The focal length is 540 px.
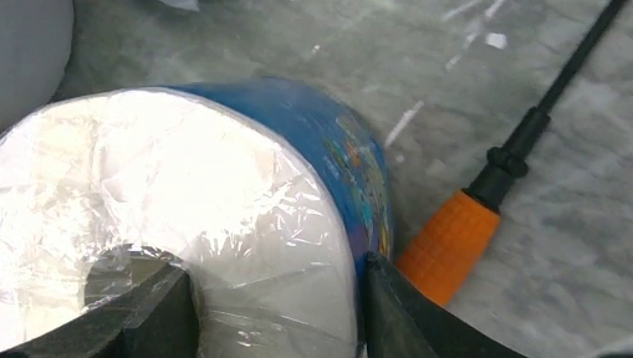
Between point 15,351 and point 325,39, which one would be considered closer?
point 15,351

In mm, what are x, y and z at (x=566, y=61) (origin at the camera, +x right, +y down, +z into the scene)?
(98, -46, 215)

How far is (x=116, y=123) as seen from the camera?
0.125 metres

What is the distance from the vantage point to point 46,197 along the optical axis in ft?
0.436

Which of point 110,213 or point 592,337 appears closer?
point 110,213

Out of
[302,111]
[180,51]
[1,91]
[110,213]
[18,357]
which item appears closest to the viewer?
[18,357]

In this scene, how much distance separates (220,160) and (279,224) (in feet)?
0.063

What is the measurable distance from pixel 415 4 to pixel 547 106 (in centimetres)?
6.7

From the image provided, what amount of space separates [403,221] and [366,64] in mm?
70

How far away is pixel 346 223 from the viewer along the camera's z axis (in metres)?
0.125

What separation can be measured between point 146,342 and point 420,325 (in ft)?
0.152

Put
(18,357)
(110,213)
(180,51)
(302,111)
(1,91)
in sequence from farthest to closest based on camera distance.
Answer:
(180,51), (1,91), (302,111), (110,213), (18,357)

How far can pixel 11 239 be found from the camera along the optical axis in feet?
0.450

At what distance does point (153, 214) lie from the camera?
0.412ft

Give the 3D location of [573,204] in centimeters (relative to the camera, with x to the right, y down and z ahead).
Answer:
(10.6, 1.1, 22.5)

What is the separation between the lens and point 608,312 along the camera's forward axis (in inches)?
9.07

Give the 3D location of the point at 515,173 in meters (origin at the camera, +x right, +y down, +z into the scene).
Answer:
(0.079, -0.002, 0.217)

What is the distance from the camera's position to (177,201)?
0.124 meters

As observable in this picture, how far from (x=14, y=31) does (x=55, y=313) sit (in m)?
0.127

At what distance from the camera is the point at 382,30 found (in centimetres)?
22.5

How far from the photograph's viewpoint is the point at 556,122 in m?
0.220

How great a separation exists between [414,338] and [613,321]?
0.616 ft

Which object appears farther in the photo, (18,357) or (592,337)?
(592,337)
